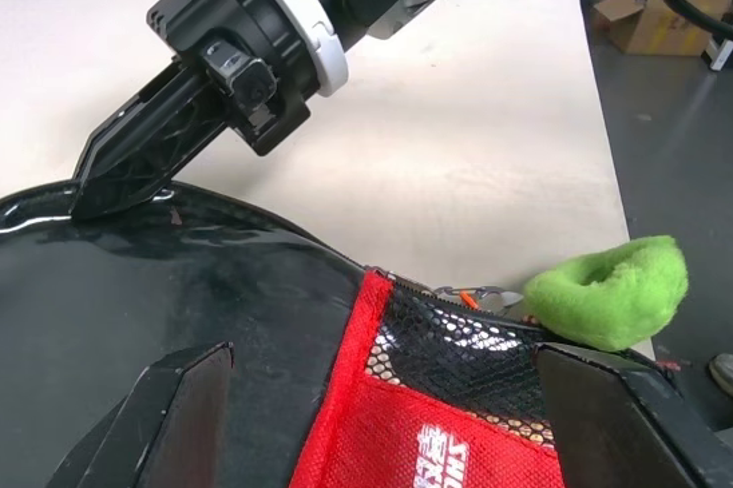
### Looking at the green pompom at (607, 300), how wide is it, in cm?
roughly 5.2 cm

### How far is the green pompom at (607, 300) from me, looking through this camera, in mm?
roughly 180 mm

